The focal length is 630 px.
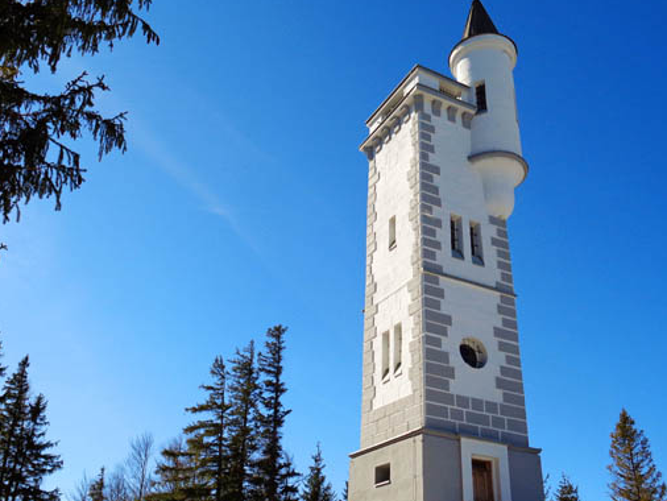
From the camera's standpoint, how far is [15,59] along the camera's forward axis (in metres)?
8.49

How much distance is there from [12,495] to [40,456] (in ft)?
6.20

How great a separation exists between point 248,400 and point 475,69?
17587 millimetres

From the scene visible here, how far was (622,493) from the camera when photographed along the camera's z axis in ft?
114

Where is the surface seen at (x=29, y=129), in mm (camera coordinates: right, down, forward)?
(-3914, -1552, 8109)

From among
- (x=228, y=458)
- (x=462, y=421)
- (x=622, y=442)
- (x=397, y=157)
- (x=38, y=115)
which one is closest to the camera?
(x=38, y=115)

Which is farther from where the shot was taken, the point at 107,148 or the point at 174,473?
the point at 174,473

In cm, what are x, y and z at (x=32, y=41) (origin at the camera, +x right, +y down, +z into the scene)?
(-381, -264, 799)

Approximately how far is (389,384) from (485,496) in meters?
3.42

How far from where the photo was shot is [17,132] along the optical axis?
8222 mm

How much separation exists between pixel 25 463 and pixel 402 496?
20.0 meters

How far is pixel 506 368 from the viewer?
1611 centimetres

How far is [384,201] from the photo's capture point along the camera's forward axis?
754 inches

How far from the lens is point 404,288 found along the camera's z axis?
16.6m

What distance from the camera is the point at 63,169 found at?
8230 millimetres

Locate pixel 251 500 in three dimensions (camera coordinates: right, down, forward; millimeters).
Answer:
(-3530, 10727, 26794)

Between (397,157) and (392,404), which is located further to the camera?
(397,157)

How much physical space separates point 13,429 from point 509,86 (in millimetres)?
24412

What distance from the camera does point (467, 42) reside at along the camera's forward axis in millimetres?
20533

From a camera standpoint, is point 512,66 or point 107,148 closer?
point 107,148

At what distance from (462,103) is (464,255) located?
16.2ft

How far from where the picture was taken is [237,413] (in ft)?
93.0

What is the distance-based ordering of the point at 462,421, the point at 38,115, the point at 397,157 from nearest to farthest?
the point at 38,115, the point at 462,421, the point at 397,157
